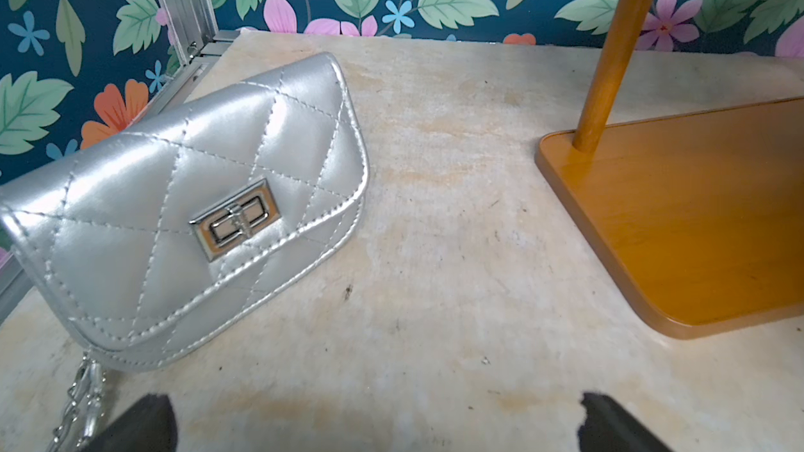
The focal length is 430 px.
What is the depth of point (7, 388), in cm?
18.9
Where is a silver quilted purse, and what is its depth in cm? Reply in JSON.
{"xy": [166, 229], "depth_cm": 16.3}
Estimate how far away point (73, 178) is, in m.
0.14
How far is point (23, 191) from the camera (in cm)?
13.6
